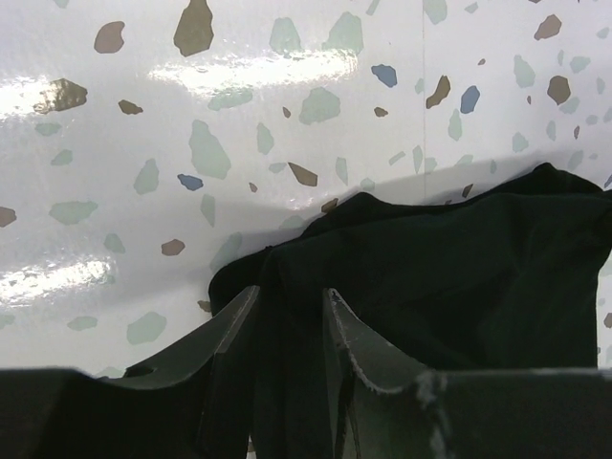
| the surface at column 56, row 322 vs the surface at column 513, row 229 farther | surface at column 513, row 229 |
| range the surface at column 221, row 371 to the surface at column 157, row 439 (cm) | 2.5 |
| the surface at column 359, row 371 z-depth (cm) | 7.0 |
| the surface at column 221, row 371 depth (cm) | 7.7 |
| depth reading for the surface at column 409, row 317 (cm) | 21.6 |
